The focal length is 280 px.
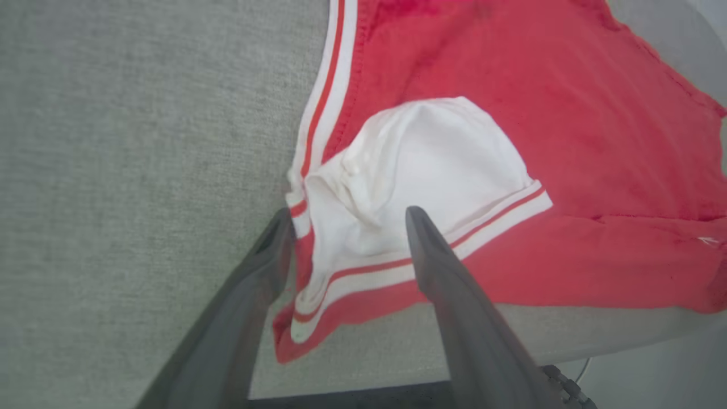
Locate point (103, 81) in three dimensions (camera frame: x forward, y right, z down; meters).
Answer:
(0.110, -0.106, -0.046)

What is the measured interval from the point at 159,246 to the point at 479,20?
21.4cm

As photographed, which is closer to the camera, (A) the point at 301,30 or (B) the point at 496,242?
(A) the point at 301,30

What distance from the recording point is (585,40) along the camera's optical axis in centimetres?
21.1

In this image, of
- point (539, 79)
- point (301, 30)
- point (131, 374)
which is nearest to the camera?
point (131, 374)

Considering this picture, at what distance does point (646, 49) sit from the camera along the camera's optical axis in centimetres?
24.8

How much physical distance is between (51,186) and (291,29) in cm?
12.1

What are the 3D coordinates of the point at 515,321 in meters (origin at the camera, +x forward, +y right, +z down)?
(0.188, 0.106, 0.088)

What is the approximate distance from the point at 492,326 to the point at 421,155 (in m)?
0.09

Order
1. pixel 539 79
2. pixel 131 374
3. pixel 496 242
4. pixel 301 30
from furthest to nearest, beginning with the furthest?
pixel 539 79 → pixel 496 242 → pixel 301 30 → pixel 131 374

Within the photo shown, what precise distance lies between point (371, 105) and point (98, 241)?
130 millimetres

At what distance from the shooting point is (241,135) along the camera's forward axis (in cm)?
12.6

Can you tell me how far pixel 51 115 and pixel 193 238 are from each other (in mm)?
73

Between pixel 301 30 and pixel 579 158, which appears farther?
pixel 579 158

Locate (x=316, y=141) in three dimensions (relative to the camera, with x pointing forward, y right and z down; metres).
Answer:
(0.131, -0.022, -0.025)

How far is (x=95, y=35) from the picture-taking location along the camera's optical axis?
11.1 centimetres

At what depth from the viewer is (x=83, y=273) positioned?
0.10 metres

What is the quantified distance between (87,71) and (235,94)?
5.8cm

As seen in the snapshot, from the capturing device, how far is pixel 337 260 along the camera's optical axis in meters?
0.12

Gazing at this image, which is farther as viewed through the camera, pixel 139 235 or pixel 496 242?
pixel 496 242

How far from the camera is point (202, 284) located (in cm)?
11.7

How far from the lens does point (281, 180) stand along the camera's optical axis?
0.13m

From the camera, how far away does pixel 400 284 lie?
13.5 cm
